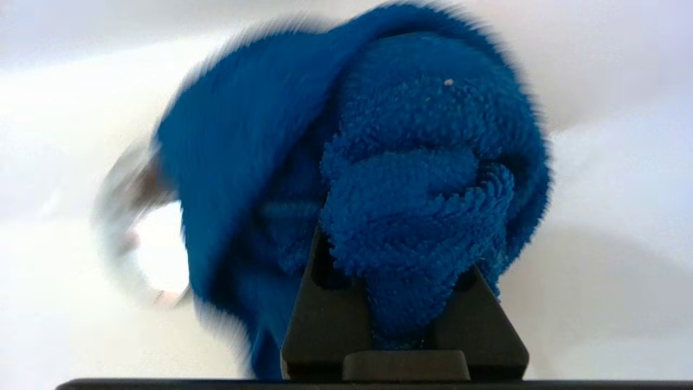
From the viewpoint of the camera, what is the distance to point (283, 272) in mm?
119

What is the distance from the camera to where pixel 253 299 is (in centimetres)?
12.1

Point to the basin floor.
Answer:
[622, 216]

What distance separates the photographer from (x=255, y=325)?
0.123 m

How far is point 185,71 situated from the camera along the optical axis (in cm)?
15.3

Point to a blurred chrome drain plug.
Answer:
[121, 216]

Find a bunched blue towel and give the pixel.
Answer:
(422, 162)
